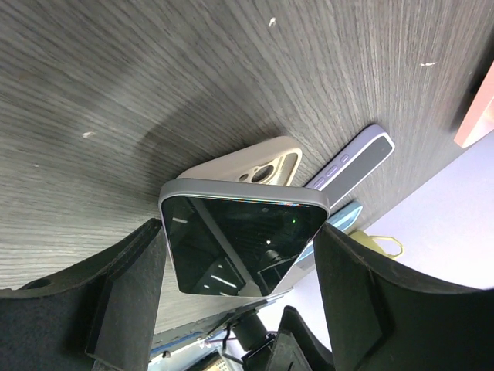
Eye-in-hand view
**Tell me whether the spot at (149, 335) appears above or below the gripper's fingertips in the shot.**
The spot at (149, 335) appears below the gripper's fingertips in the shot.

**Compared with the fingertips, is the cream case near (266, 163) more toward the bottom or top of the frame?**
The cream case near (266, 163) is nearer the top of the frame than the fingertips.

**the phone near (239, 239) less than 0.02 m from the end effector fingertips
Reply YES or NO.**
YES.

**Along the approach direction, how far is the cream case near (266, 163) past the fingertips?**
0.033 m.

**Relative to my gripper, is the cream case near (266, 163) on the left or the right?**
For the cream case near (266, 163), it's right.

